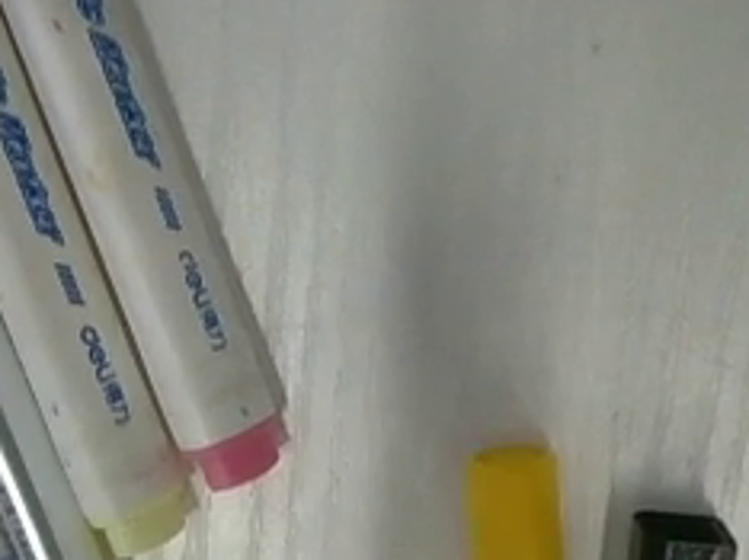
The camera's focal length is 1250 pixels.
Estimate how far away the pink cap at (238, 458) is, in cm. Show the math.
Real size ≈ 1.1 cm
Edges: (203, 474), (286, 439)
Apparent size = √((286 − 203)² + (474 − 439)²) = 90 px
Depth = focal length × real size / apparent size = 1250 × 1.1 / 90 = 15.3 cm
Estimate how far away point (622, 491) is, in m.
0.167
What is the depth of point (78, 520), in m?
0.159
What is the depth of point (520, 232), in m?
0.158
